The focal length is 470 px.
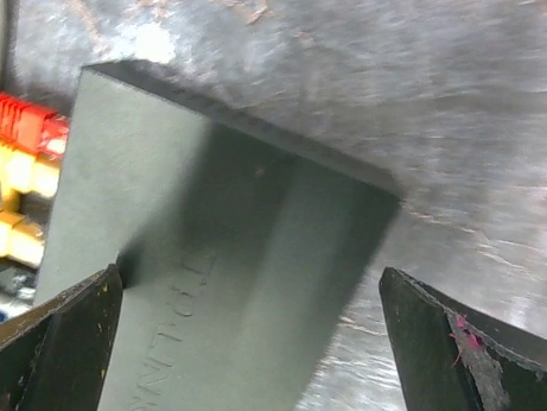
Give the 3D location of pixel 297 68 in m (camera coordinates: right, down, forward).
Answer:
(0.007, -0.044, 0.149)

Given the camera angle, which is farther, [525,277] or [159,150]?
[525,277]

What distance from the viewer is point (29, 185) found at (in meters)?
0.15

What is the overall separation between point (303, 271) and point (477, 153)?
2.68 inches

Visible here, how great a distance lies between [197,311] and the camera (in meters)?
0.15

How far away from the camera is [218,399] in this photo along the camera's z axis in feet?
0.54

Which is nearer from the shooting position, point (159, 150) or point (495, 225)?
point (159, 150)

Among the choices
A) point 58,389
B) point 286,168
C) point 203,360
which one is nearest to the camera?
point 58,389

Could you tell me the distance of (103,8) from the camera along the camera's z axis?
0.488ft

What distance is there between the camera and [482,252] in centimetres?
16.3

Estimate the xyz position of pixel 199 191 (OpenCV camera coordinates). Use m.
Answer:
(-0.022, -0.004, 0.138)

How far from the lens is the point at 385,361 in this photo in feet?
0.60

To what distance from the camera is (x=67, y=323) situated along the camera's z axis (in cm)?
10.4

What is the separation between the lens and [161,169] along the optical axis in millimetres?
137

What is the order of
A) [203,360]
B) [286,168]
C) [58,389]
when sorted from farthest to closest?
[203,360]
[286,168]
[58,389]

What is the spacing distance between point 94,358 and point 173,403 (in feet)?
0.18

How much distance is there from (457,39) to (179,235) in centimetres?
10.3

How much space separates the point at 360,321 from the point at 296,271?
49mm

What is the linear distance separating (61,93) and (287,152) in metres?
0.09

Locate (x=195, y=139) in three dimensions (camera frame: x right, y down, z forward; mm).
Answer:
(-23, -19, 134)

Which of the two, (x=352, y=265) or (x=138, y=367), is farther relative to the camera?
(x=138, y=367)

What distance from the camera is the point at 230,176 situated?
0.14m

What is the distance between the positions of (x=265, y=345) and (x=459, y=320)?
7.2 centimetres
